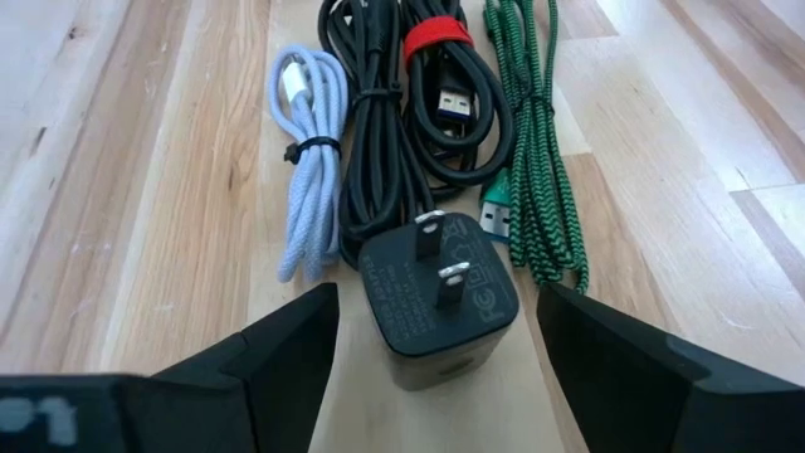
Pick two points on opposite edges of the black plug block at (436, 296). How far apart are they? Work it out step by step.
Physical span ≈ 3.3 cm
Edges: (375, 317), (507, 273)
Span in the image = sqrt((507 - 375)^2 + (317 - 273)^2) = 139 px
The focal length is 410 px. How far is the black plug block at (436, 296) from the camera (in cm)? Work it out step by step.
Depth = focal length * physical span / span in the image = 410 * 3.3 / 139 = 9.7 cm
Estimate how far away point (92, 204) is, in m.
0.159
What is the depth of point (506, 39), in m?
0.200
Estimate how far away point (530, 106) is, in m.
0.172
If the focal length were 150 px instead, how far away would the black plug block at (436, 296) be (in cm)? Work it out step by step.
Depth = focal length * physical span / span in the image = 150 * 3.3 / 139 = 3.6 cm
